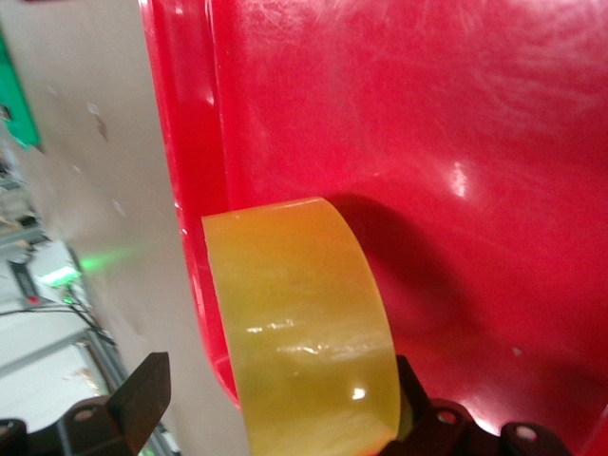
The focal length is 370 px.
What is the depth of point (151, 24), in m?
0.191
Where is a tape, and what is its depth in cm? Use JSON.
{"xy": [311, 349], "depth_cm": 11.0}
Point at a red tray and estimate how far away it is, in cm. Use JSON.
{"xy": [448, 121], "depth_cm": 12.1}
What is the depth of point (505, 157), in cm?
11.1
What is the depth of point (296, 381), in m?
0.109
